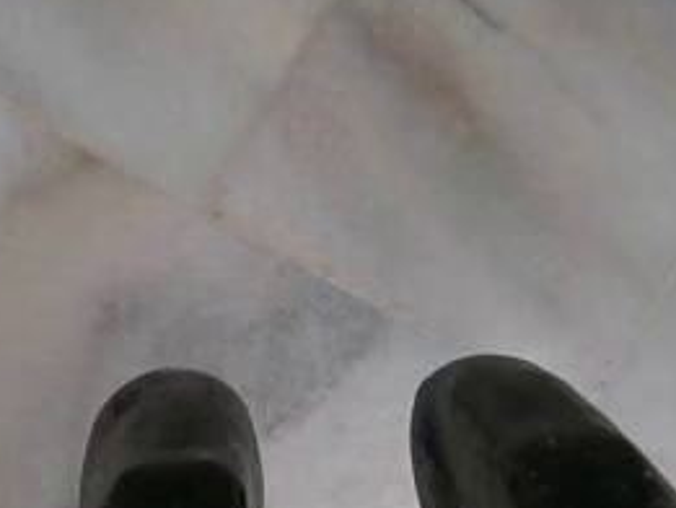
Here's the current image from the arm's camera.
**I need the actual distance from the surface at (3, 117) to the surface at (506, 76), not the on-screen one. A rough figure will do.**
About 33 cm.

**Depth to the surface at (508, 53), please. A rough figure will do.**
About 72 cm.

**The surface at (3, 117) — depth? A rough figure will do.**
About 68 cm.

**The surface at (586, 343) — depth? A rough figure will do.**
About 69 cm.

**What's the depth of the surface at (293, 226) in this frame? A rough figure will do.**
About 68 cm.

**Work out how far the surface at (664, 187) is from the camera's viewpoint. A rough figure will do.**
About 71 cm.

